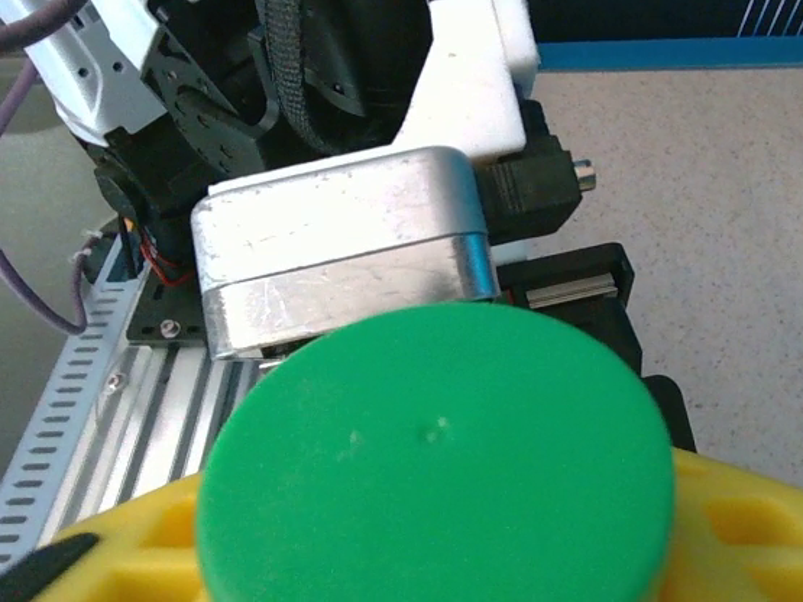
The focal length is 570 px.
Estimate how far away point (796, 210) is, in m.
0.505
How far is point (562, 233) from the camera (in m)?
0.492
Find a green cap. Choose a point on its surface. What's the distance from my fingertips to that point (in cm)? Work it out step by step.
Where the fingertips would meet: at (473, 471), depth ~ 9.3 cm
Green cap: at (455, 450), depth ~ 5.1 cm
Ahead = object depth - fingertip depth = 5.1 - 9.3 = -4.2 cm
Right of the fingertips ~ -0.2 cm
Down from the fingertips ~ -1.8 cm
Distance = sqrt(ahead**2 + right**2 + down**2) = sqrt((-4.2)**2 + (-0.2)**2 + (-1.8)**2) = 4.6 cm
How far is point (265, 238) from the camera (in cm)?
7.8
